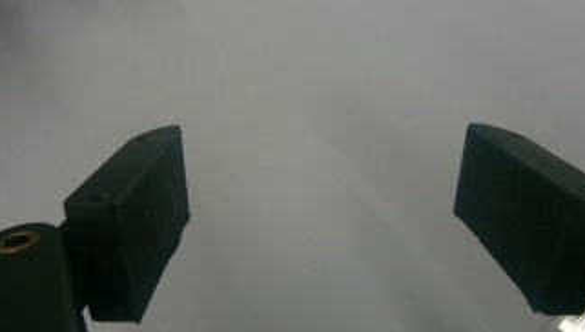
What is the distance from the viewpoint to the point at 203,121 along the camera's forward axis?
212 mm

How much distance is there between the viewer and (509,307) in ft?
0.492

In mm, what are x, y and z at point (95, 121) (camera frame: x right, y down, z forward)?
(-115, -26, 230)

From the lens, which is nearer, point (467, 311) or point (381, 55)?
point (467, 311)

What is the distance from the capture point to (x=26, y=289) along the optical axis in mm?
61

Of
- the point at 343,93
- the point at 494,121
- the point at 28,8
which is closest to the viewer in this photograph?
the point at 494,121

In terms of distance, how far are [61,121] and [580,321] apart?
27.3 cm

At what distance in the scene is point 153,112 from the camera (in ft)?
0.729

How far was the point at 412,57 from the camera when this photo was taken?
0.194 meters

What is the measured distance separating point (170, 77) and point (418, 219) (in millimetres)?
156

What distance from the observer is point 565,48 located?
176 mm

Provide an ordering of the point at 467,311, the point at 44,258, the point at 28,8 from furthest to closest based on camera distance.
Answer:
the point at 28,8 > the point at 467,311 > the point at 44,258

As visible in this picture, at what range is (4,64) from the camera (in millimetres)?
266

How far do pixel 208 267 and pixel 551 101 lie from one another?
170 mm

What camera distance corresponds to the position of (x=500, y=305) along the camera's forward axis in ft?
0.495

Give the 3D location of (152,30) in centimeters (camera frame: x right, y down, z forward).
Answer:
(-8.7, -8.4, 24.3)

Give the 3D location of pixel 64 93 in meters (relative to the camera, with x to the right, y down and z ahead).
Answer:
(-0.141, -0.045, 0.243)

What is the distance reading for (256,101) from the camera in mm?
208

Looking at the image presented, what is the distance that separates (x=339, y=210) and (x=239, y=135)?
65 millimetres

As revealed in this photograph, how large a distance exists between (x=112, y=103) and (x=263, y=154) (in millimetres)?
103

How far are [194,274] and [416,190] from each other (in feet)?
0.355

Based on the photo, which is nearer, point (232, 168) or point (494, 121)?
point (494, 121)

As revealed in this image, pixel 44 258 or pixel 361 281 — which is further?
pixel 361 281
